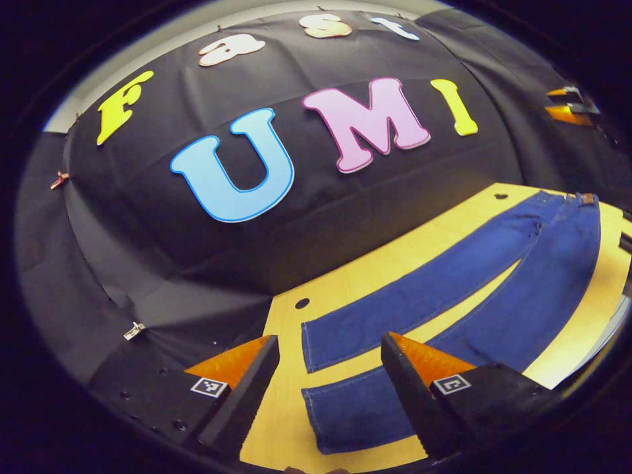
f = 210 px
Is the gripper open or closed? It is open.
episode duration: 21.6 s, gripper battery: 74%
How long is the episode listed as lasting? The episode is listed as lasting 21.6 seconds.
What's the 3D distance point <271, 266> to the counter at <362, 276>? Around 30.4cm
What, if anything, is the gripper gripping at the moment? The gripper isn't holding anything between its fingers.
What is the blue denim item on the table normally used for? Wearing on the legs.
